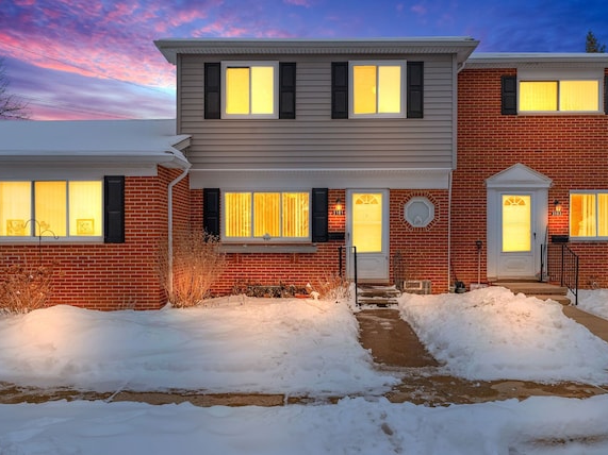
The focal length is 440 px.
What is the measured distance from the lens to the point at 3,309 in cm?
844

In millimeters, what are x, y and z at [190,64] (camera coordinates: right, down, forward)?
(-2779, -3989, 10748)

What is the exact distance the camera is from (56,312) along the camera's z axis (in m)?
7.30

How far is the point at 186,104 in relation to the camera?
10796 mm

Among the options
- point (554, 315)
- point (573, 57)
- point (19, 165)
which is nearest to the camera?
point (554, 315)

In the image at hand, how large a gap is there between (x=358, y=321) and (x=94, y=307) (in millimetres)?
5456

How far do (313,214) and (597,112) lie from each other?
7.77 meters

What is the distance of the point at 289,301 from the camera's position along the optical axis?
373 inches

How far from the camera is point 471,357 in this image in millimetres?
5834

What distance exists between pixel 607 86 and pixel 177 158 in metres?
10.8

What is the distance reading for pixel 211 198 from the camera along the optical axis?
10.9 metres

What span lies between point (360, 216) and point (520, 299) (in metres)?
4.24

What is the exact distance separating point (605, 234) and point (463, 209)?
383cm

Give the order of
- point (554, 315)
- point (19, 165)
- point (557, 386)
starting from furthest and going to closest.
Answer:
point (19, 165), point (554, 315), point (557, 386)

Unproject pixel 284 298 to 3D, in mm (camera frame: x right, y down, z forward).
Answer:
(-451, 1669, 10332)

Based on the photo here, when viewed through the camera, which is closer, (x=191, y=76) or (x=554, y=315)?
(x=554, y=315)

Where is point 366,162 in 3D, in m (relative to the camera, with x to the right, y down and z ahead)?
(1.53, -1.60, 10.64)

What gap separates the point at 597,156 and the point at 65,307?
1264 centimetres

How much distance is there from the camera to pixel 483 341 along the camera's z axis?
630 centimetres

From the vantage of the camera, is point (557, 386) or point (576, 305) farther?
point (576, 305)

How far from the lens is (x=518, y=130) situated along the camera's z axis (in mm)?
11169

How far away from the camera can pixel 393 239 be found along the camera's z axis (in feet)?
35.6
